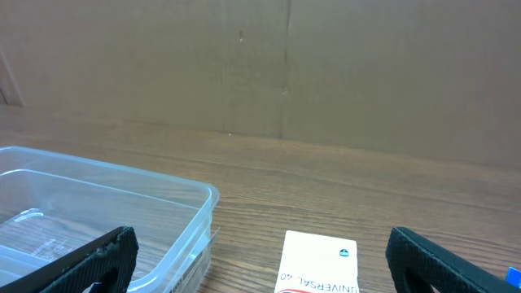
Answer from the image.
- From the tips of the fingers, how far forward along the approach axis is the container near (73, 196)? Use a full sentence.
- The container near (73, 196) lies ahead of the gripper tips, along the gripper axis, by 233 mm.
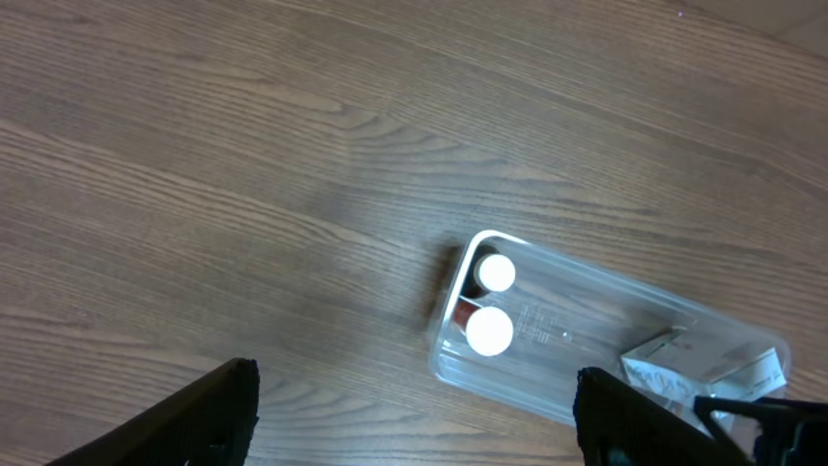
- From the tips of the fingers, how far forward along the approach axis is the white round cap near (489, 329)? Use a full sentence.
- The white round cap near (489, 329) lies ahead of the gripper tips, along the gripper axis, by 169 mm.
